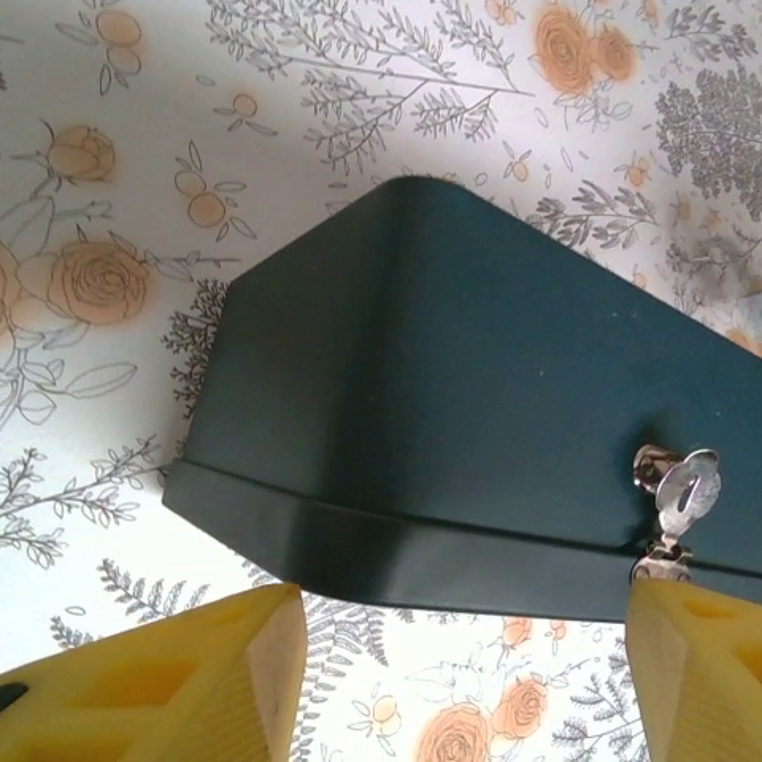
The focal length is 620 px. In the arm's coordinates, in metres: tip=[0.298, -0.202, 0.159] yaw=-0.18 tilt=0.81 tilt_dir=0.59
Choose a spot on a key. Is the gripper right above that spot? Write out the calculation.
Key: at (688, 489)
Where the gripper would land: (408, 587)
Error right in the image ≈ 0.073 m
Error up in the image ≈ 0.012 m
Image right, in the arm's axes = (cos(yaw), sin(yaw)) = (cos(-0.18), sin(-0.18)) = (0.984, -0.179)
Image up, in the arm's axes = (-sin(yaw), cos(yaw)) = (0.179, 0.984)
Move = error right × image right + error up × image up = 0.073 × (0.984, -0.179) + 0.012 × (0.179, 0.984) = (0.074, -0.001) m
New position = tip + move = (0.298, -0.202) + (0.074, -0.001) = (0.372, -0.203) m
Distance to move = √(0.074² + (-0.001)²) = 0.074 m
Lined up (within 0.02 m)? 0.074 ≥ 0.02, so no
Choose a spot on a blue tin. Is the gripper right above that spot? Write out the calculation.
Blue tin: at (465, 365)
Where the gripper would land: (408, 587)
Error right in the image ≈ 0.013 m
Error up in the image ≈ 0.040 m
Image right, in the arm's axes = (cos(yaw), sin(yaw)) = (cos(-0.18), sin(-0.18)) = (0.984, -0.179)
Image up, in the arm's axes = (-sin(yaw), cos(yaw)) = (0.179, 0.984)
Move = error right × image right + error up × image up = 0.013 × (0.984, -0.179) + 0.040 × (0.179, 0.984) = (0.020, 0.037) m
New position = tip + move = (0.298, -0.202) + (0.020, 0.037) = (0.318, -0.165) m
Distance to move = √(0.020² + 0.037²) = 0.042 m
Lined up (within 0.02 m)? 0.042 ≥ 0.02, so no
